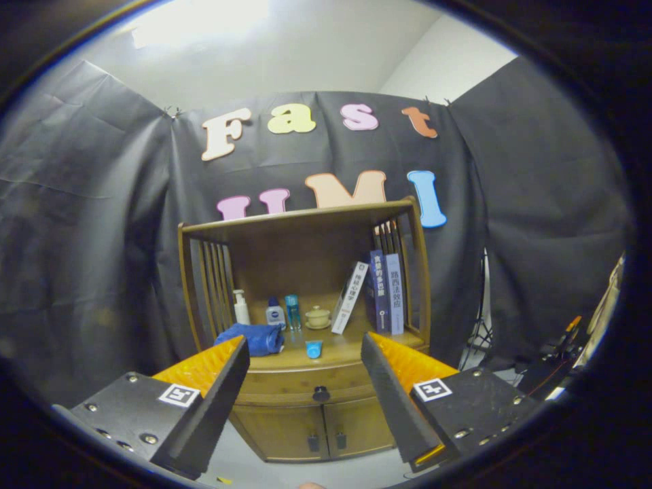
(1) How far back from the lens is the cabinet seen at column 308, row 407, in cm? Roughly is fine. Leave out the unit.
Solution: 38
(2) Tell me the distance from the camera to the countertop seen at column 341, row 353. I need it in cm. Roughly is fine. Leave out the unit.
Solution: 47
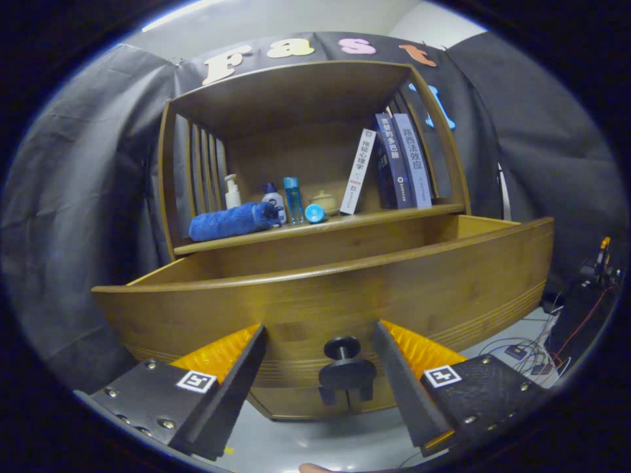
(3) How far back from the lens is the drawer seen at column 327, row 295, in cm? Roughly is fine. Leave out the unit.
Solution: 14
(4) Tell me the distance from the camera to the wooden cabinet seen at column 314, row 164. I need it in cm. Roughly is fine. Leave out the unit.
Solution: 65
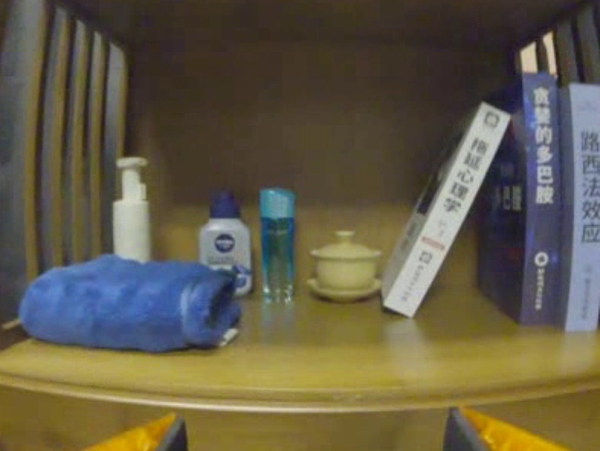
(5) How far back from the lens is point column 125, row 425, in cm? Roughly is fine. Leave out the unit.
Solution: 29
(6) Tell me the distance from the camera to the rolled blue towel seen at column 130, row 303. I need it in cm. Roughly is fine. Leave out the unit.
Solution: 36
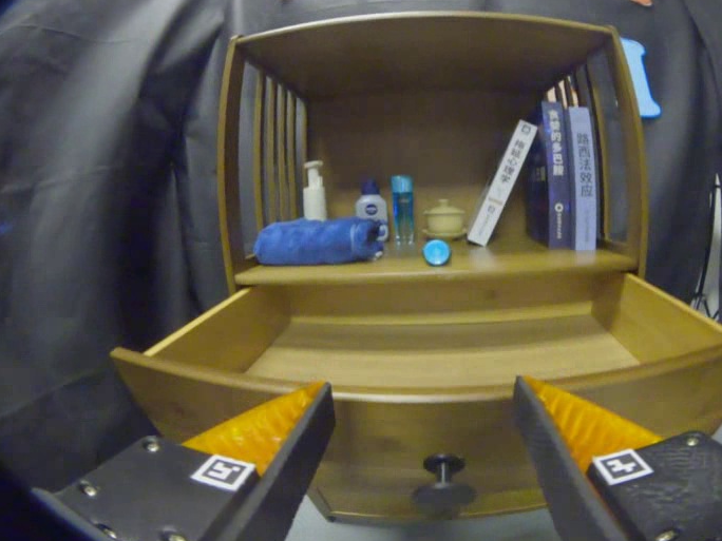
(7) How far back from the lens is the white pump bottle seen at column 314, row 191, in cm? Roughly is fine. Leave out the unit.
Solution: 64
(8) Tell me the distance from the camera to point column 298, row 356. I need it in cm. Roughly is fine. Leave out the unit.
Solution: 45
